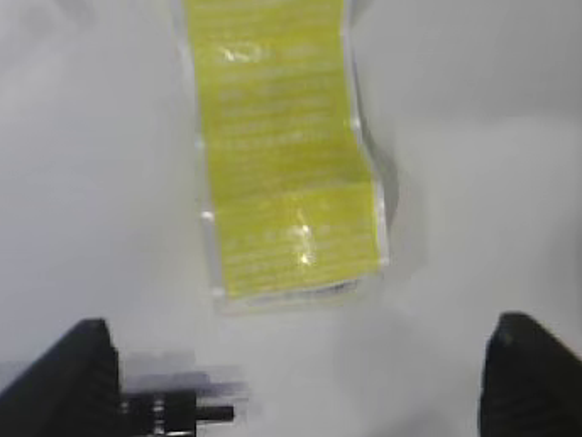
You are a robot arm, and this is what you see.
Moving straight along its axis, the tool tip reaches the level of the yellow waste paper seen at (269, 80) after 8 cm.
